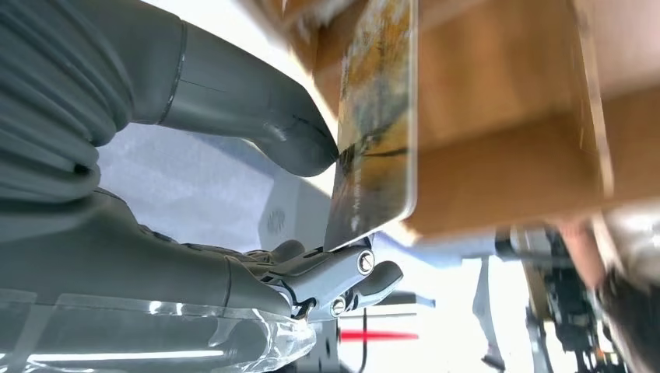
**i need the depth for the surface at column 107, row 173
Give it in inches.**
~77.5 in

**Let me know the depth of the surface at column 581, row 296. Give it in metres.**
~1.568 m

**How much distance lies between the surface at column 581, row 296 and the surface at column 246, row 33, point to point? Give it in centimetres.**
~193.7 cm

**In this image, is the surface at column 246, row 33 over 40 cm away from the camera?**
No

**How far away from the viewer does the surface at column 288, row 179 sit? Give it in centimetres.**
~125.5 cm

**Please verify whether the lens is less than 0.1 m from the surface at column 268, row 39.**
No

